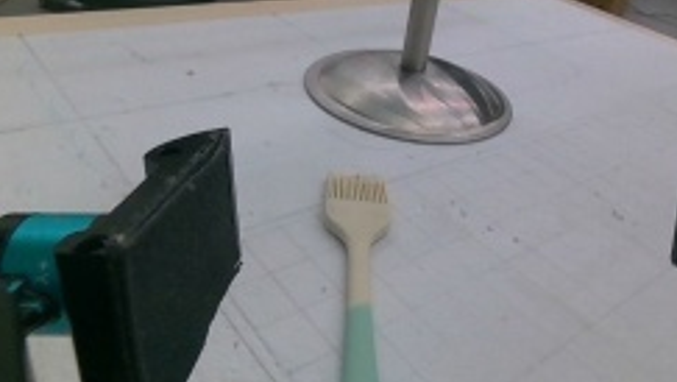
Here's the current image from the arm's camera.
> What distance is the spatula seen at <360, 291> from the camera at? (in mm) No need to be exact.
257 millimetres
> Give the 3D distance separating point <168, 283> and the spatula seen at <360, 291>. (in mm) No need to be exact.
186 millimetres
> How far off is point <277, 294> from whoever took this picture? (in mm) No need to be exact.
254 millimetres
